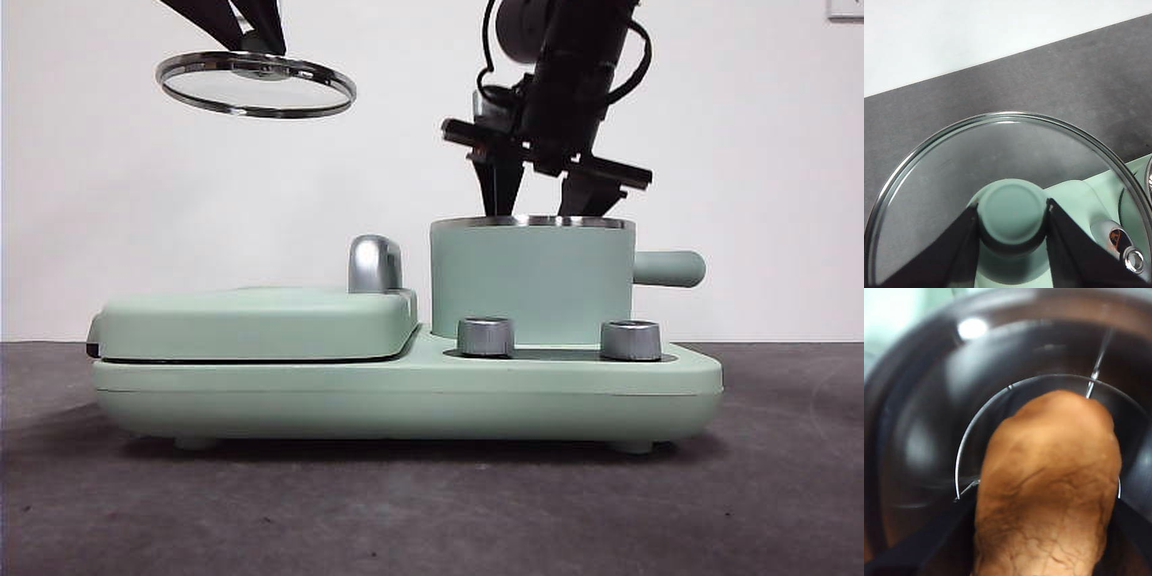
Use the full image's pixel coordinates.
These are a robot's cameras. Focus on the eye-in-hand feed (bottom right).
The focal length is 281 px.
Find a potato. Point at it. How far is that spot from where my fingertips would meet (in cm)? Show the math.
Where the fingertips would meet: pixel (1037, 492), depth ≈ 12.3 cm
Potato: pixel (1050, 489), depth ≈ 8.6 cm
Ahead = object depth - fingertip depth = 8.6 - 12.3 = -3.7 cm
Right of the fingertips ≈ 0.3 cm
Down from the fingertips ≈ -1.0 cm
Straight-line distance = √(ahead² + right² + down²) = √((-3.7)² + 0.3² + (-1.0)²) = 3.8 cm
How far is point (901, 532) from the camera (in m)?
0.128
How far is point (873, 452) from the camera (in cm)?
12.8
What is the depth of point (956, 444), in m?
0.152
